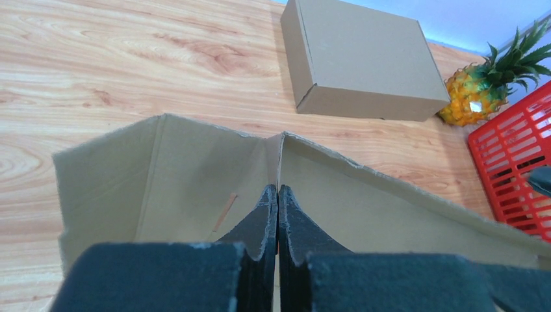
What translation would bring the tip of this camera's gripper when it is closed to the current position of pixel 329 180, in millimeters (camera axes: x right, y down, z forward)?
(35, -3, 44)

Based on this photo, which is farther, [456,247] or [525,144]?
[525,144]

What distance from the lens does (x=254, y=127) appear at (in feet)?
1.267

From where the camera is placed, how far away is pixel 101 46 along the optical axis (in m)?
0.353

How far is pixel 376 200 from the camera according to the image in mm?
212

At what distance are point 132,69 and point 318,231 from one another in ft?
1.188

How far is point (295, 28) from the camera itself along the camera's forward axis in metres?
0.424

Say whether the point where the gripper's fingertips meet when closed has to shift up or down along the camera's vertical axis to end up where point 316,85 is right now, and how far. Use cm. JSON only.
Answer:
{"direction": "up", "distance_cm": 11.5}

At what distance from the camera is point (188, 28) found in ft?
1.351

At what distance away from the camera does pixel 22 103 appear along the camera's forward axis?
0.297 meters

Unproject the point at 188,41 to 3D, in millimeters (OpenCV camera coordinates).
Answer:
(-132, -168, 402)

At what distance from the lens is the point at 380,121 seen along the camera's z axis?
1.566 feet

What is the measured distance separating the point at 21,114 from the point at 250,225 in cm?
33.7

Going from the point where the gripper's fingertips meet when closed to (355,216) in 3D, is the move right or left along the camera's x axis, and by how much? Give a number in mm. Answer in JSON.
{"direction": "right", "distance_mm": 58}

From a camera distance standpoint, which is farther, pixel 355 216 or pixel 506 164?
pixel 506 164

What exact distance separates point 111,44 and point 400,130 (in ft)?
1.501

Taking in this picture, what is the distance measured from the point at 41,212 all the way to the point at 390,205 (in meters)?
0.319

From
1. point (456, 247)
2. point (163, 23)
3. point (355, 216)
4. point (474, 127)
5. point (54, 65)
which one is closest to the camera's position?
point (355, 216)

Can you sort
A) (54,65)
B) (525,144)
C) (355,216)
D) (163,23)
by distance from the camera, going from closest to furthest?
(355,216)
(54,65)
(163,23)
(525,144)

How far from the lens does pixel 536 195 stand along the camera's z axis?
0.425 metres

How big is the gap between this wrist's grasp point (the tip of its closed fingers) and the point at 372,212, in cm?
10.0

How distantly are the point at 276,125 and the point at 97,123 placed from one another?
21.9cm

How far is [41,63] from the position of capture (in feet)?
1.048

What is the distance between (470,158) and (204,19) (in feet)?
1.737

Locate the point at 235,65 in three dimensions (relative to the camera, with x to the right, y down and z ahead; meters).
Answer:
(-0.067, -0.138, 0.416)

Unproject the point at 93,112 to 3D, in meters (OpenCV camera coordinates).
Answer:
(-0.214, -0.053, 0.319)

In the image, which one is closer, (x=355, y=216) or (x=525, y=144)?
(x=355, y=216)
